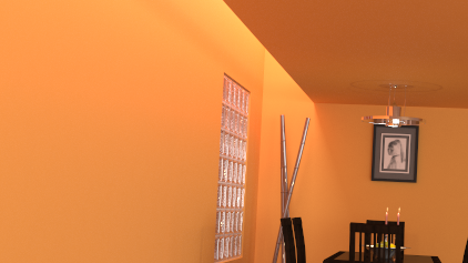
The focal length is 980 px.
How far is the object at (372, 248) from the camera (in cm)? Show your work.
Endpoints: (365, 245), (405, 256)
Real size ≈ 25.9 cm
Size in pixels = √((405 - 365)² + (256 - 245)²) = 41 px
Distance from the camera = focal length · real size / size in pixels = 980 · 25.9 / 41 = 619.1 cm
